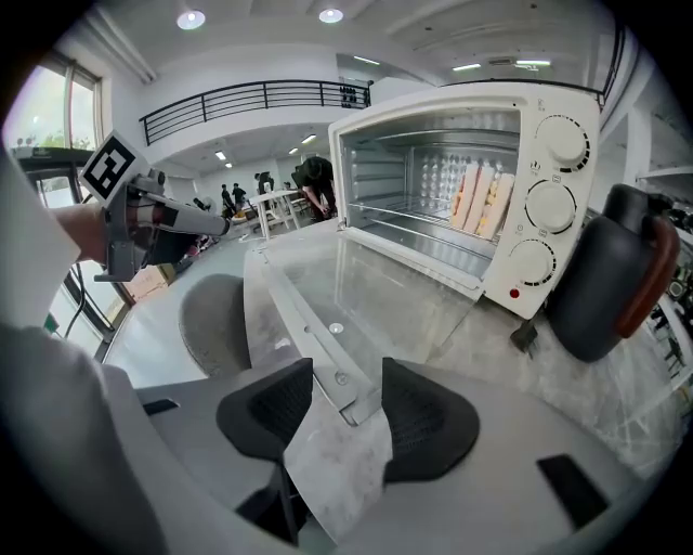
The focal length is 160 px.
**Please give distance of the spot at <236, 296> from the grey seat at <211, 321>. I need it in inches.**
3.6 inches

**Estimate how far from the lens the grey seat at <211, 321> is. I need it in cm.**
18.2 centimetres

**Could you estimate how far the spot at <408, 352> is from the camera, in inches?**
6.3 inches

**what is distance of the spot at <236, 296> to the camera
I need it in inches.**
10.6 inches

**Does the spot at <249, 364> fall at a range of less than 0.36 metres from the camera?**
yes

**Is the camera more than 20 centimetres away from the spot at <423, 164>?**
yes

